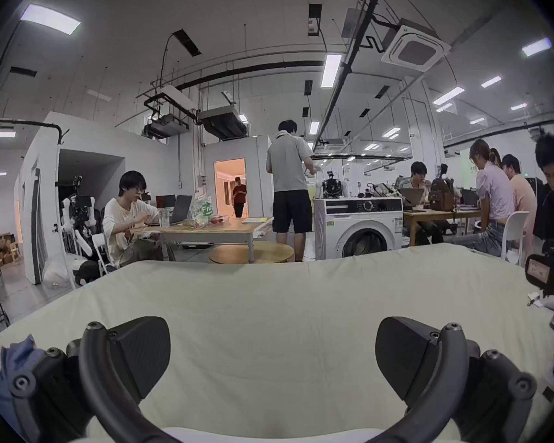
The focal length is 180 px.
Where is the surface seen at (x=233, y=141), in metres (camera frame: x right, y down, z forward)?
(-1.493, -2.781, 5.939)

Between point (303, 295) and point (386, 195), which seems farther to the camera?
point (386, 195)

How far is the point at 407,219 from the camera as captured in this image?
3.798 ft

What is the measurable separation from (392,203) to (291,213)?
1023 mm

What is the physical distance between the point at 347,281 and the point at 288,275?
23.6 cm

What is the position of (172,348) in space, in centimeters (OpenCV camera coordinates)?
(-21.8, 26.9, 28.6)

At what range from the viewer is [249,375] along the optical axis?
0.794 feet

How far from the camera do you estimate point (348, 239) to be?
1182 millimetres

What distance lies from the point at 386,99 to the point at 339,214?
818.5 centimetres

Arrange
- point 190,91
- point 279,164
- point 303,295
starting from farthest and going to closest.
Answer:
point 190,91, point 279,164, point 303,295

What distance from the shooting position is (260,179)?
607.3 centimetres

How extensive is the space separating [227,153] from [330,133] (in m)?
4.697

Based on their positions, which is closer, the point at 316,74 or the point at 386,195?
the point at 386,195

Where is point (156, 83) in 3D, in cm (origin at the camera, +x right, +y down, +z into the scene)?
(-303.8, -361.5, 321.0)

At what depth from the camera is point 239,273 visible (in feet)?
2.493

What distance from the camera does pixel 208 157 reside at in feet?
19.647

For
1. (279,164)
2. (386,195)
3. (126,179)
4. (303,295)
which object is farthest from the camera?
(279,164)

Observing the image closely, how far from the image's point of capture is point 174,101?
136.84 inches

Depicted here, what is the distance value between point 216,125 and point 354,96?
225.45 inches

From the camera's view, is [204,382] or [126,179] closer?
[204,382]

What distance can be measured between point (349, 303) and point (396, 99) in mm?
7823

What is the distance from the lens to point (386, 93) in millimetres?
5646

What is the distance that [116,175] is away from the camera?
3483mm
